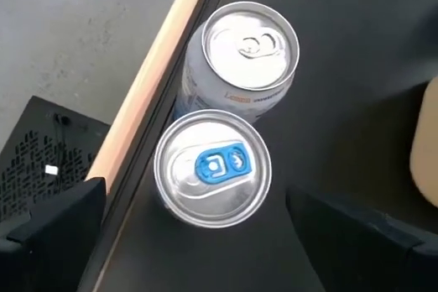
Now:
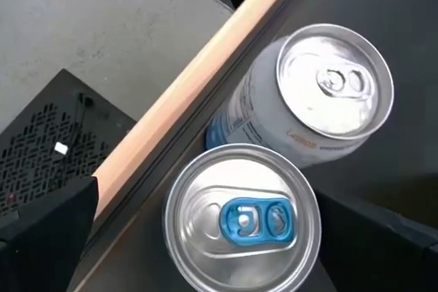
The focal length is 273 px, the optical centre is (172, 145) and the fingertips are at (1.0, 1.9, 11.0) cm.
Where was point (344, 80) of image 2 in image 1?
[258, 43]
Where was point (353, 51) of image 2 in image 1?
[261, 18]
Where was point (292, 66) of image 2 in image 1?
[215, 43]
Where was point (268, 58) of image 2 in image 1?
[196, 41]
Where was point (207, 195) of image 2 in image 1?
[182, 155]
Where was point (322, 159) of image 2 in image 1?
[260, 110]
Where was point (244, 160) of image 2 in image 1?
[202, 123]
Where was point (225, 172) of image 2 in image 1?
[190, 136]
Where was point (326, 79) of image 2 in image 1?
[244, 46]
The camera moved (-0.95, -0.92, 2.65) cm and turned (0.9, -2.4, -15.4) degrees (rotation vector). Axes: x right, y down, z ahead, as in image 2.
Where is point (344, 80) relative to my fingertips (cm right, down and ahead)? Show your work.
Match in image 1: (258, 43)
Lens distortion: small
Without the rotation = (258, 43) rotated by (-0.9, 2.4, 15.4) degrees = (294, 74)
Shift in x = 294 − 344 = -50 px
Pixels from centre = 294 − 172 = 122 px
Depth = (focal length × move right − pixels from centre × move ahead) / shift = (273 × (-0.95) − 122 × 2.65) / (-50) = (-259.35 − 323.3) / (-50) = -582.65 / (-50) = 11.7 cm
Right of the camera = (x − centre x) × depth / focal length = (344 − 172) × 11.7 / 273 = 7.4 cm
Down from the camera = (y − centre y) × depth / focal length = (80 − 145) × 11.7 / 273 = -2.8 cm
From the fingertips = (right, down, depth) − fingertips = (7.4, -2.8, 11.7) − (1.0, 1.9, 11.0) = (6.4, -4.7, 0.7) cm
Is that point where the fingertips would close? no
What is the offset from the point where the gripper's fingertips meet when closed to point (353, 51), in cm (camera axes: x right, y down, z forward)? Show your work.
Match in image 1: (261, 18)
Lens distortion: small
Without the rotation = (261, 18) rotated by (-0.9, 2.4, 15.4) degrees = (304, 51)
Shift in x = 304 − 353 = -49 px
Pixels from centre = 304 − 172 = 132 px
Depth = (focal length × move right − pixels from centre × move ahead) / shift = (273 × (-0.95) − 132 × 2.65) / (-49) = (-259.35 − 349.8) / (-49) = -609.15 / (-49) = 12.4 cm
Right of the camera = (x − centre x) × depth / focal length = (353 − 172) × 12.4 / 273 = 8.2 cm
Down from the camera = (y − centre y) × depth / focal length = (51 − 145) × 12.4 / 273 = -4.3 cm
From the fingertips = (right, down, depth) − fingertips = (8.2, -4.3, 12.4) − (1.0, 1.9, 11.0) = (7.2, -6.2, 1.4) cm
Is that point where the fingertips would close? no
